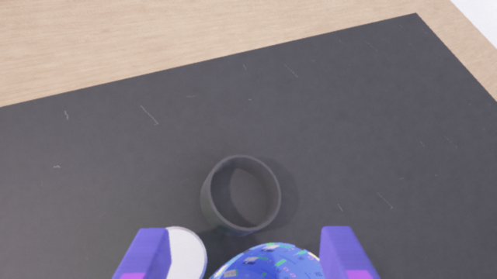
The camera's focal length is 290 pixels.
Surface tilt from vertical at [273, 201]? 1°
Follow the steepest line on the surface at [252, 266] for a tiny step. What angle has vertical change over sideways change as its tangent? 80°
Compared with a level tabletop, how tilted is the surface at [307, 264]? 86°
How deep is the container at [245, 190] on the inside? 4 centimeters
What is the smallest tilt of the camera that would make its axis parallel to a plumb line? 36°
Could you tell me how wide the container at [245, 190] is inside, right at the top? 11 centimeters
